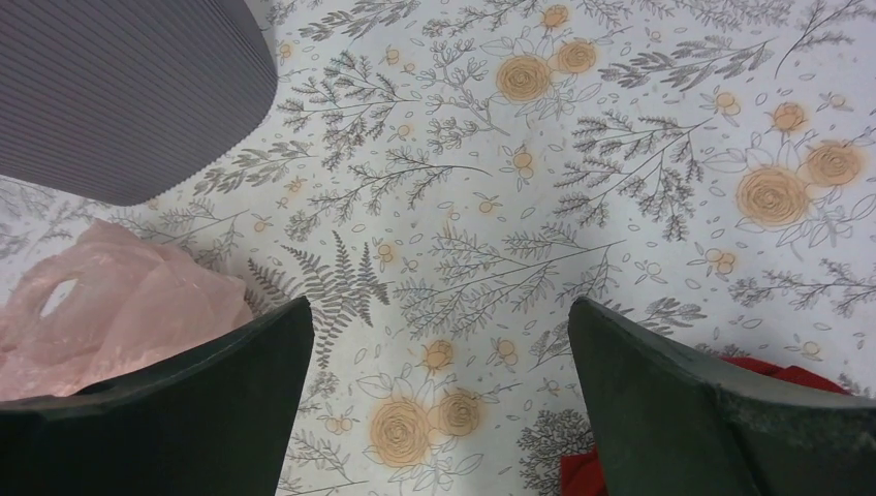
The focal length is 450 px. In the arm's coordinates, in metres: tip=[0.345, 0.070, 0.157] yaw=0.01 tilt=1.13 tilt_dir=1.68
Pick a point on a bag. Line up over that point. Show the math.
Bag: pixel (103, 310)
Where the gripper would land: (493, 336)
Offset right in the picture ≈ -0.215 m
Offset up in the picture ≈ 0.012 m
Picture right, in the arm's axes = (cos(yaw), sin(yaw)) = (cos(0.01), sin(0.01)) = (1.000, 0.010)
Picture up, in the arm's axes = (-sin(yaw), cos(yaw)) = (-0.010, 1.000)
Move = offset right · picture right + offset up · picture up = -0.215 · (1.000, 0.010) + 0.012 · (-0.010, 1.000) = (-0.215, 0.010) m
New position = tip + move = (0.345, 0.070) + (-0.215, 0.010) = (0.130, 0.080) m
Distance to move = √((-0.215)² + 0.010²) = 0.215 m
Lined up to begin with (within 0.02 m)? 0.215 ≥ 0.02, so no
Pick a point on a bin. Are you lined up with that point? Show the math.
Bin: pixel (114, 93)
Where the gripper would land: (493, 336)
Offset right in the picture ≈ -0.212 m
Offset up in the picture ≈ 0.141 m
Picture right, in the arm's axes = (cos(yaw), sin(yaw)) = (cos(0.01), sin(0.01)) = (1.000, 0.010)
Picture up, in the arm's axes = (-sin(yaw), cos(yaw)) = (-0.010, 1.000)
Move = offset right · picture right + offset up · picture up = -0.212 · (1.000, 0.010) + 0.141 · (-0.010, 1.000) = (-0.213, 0.139) m
New position = tip + move = (0.345, 0.070) + (-0.213, 0.139) = (0.132, 0.209) m
Distance to move = √((-0.213)² + 0.139²) = 0.254 m
Lined up (within 0.02 m)? 0.254 ≥ 0.02, so no
